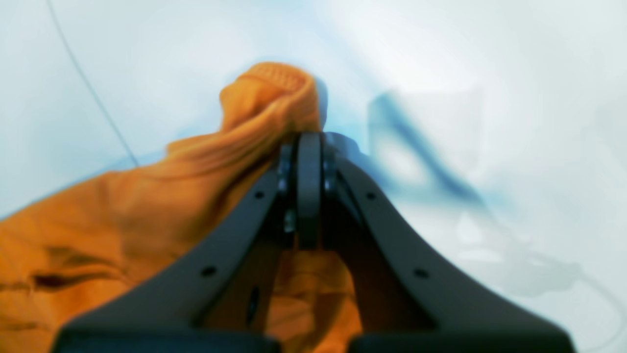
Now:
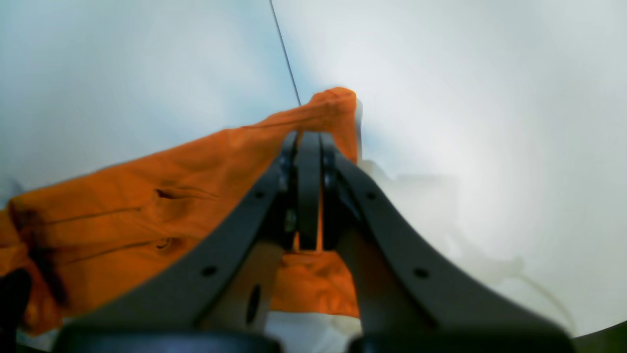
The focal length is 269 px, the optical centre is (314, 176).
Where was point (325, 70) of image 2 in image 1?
[139, 76]
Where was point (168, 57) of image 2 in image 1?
out of view
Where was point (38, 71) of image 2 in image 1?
out of view
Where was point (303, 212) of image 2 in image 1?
on the gripper
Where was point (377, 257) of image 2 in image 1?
on the gripper
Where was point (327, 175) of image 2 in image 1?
on the gripper
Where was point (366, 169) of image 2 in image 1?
hidden
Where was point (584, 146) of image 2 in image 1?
[563, 182]
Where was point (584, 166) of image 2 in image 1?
[562, 212]
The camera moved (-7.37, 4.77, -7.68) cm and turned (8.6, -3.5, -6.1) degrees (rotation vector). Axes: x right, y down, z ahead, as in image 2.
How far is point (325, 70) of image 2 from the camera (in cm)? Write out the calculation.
Same point in image 1: (139, 76)
Lens distortion: small
With the camera's turn undone = (139, 76) rotated by (-8.6, 3.5, 6.1) degrees = (177, 107)
Parallax in x = 177 - 325 = -148 px
Pixels from centre = 177 - 314 = -137 px
Depth = (focal length * move right - pixels from centre * move ahead) / parallax = (269 * (-7.37) - (-137) * (-7.68)) / (-148) = (-1982.53 - 1052.16) / (-148) = -3034.69 / (-148) = 20.5 cm
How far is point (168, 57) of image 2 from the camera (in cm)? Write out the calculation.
Same point in image 1: out of view, so can't triangulate
Depth by eye ≈ 23.7 cm
